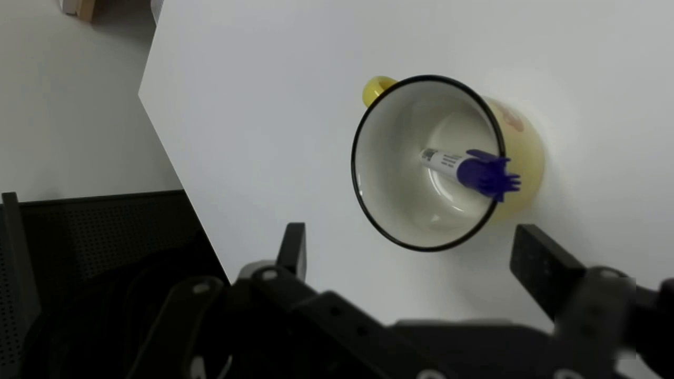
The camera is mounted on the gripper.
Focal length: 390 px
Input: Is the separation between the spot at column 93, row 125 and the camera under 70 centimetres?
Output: no
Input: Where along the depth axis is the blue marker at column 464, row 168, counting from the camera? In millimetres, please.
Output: It's about 201 millimetres away.
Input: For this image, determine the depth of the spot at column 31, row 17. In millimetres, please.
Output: Close to 1021 millimetres.
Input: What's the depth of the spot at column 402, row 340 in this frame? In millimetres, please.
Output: Roughly 79 millimetres from the viewpoint.
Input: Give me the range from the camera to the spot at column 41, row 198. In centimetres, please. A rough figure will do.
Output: Depth: 77 centimetres.
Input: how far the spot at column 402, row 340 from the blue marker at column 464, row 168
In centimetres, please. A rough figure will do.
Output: Looks like 14 centimetres.
